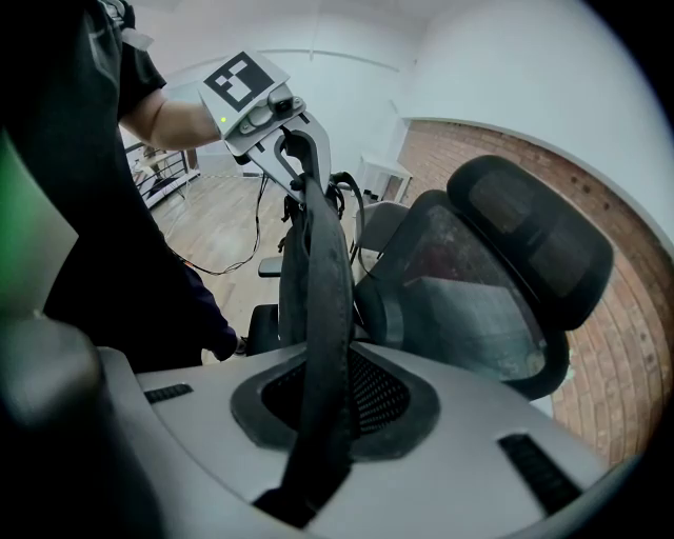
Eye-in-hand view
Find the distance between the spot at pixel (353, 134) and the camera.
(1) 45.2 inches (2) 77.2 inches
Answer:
2
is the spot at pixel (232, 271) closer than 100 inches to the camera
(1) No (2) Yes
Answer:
2
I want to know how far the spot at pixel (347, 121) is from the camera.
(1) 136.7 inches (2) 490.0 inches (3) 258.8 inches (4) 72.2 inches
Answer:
4
